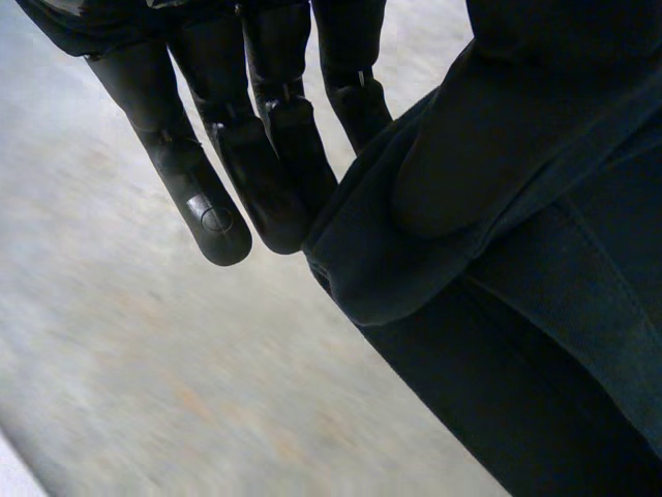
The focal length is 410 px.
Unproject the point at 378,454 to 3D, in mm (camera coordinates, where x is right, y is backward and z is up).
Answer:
(58, -509, -254)

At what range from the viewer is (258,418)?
0.550 metres

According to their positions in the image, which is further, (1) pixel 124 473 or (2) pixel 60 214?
(2) pixel 60 214

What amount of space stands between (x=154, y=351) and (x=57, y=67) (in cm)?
66.7

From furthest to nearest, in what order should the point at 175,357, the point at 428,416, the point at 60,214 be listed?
the point at 60,214
the point at 175,357
the point at 428,416

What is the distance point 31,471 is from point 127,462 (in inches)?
6.10

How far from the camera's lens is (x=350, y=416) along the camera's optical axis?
20.79 inches

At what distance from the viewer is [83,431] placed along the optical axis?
59.3 centimetres

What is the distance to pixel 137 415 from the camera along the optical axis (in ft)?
1.916

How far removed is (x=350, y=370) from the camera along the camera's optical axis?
547 mm

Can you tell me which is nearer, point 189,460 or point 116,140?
point 189,460

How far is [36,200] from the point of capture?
2.447ft

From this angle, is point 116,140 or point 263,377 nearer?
point 263,377

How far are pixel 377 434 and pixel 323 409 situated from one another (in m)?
0.076

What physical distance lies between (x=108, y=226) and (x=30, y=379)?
0.269 metres

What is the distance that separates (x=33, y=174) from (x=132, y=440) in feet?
1.775

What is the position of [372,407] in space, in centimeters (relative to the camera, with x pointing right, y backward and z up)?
(5.3, -52.6, -20.2)

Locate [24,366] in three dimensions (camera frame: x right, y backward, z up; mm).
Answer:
(-495, -647, -183)

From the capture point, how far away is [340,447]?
519mm

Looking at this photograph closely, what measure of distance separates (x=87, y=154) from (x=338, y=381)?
626mm

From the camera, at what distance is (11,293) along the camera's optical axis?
69.6 centimetres

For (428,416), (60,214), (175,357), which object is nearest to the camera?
(428,416)

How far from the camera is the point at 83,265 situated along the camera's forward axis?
2.238 feet
